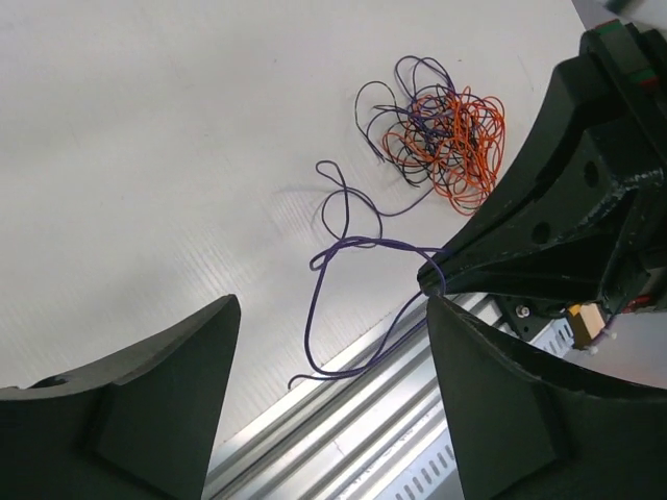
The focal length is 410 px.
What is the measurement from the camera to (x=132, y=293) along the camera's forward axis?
12.45 inches

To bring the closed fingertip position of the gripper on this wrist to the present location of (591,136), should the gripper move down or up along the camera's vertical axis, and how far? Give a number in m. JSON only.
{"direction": "up", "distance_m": 0.052}

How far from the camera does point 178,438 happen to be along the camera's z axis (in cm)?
10.1

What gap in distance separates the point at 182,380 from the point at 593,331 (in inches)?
20.22

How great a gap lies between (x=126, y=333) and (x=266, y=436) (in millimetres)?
142

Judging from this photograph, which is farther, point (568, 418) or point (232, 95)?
point (232, 95)

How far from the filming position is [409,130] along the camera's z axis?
41.3 centimetres

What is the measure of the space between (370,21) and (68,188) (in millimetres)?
325

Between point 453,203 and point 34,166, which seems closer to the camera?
point 34,166

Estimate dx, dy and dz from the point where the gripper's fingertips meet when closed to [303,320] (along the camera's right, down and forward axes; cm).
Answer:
(-2.7, 4.0, 21.5)

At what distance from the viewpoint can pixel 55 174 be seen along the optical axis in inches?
11.99

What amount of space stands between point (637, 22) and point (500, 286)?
0.383 ft

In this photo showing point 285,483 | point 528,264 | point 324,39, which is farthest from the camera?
point 324,39

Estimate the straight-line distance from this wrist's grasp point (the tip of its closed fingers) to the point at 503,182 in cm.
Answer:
8.8

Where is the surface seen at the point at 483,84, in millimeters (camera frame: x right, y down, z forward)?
(169, -197, 466)

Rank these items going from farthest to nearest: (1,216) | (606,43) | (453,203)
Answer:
(453,203)
(1,216)
(606,43)

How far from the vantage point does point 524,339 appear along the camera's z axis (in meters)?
0.44

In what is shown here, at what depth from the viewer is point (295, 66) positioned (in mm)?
383

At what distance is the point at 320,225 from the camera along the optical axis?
37.8cm

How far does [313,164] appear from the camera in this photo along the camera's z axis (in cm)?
38.1

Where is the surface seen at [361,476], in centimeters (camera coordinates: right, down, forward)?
(2.3, 20.0, 36.9)

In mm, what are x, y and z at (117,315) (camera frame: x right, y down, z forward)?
(-168, 45, 311)

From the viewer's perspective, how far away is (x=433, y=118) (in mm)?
415

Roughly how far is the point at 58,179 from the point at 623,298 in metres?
0.36

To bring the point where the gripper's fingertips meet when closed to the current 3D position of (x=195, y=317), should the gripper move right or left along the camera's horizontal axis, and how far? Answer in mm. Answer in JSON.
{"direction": "left", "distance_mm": 39}

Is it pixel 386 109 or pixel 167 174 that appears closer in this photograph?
pixel 167 174

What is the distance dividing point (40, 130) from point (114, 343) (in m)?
0.17
